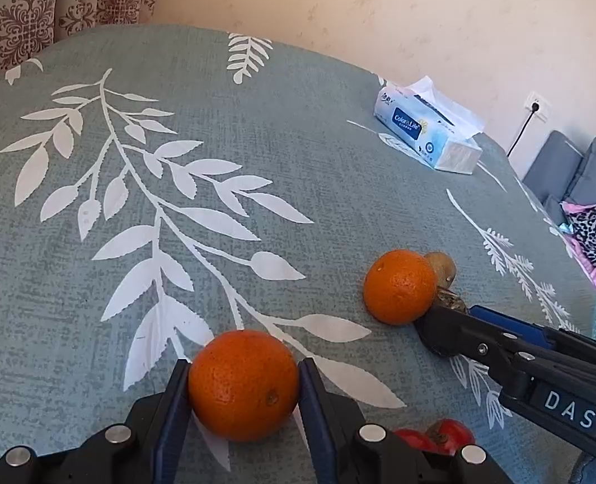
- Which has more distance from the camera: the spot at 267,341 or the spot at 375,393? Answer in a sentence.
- The spot at 375,393 is farther.
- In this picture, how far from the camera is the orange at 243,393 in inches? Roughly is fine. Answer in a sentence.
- That's 4 inches.
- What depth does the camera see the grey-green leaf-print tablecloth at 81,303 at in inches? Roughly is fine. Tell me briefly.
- Around 5 inches.
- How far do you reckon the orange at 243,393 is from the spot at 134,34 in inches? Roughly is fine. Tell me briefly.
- Close to 19 inches.
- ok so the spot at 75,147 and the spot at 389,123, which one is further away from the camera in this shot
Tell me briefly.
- the spot at 389,123
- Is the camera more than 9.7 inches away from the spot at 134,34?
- Yes.
